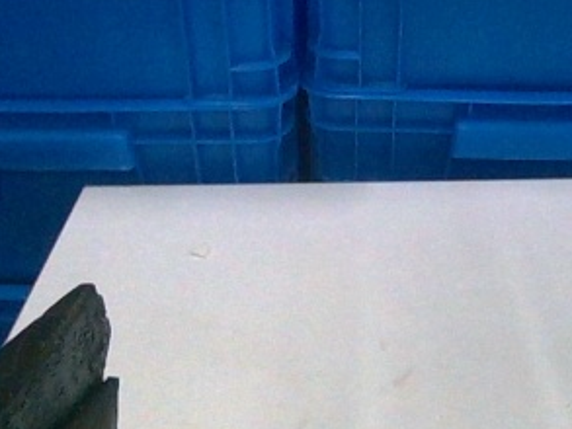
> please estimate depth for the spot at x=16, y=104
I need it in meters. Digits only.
0.528
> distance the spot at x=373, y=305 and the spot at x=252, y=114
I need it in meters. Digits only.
0.161
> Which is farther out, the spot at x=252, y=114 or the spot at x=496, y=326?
spot at x=252, y=114
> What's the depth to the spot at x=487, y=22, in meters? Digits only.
0.497
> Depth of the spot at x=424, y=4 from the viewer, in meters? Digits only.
0.493
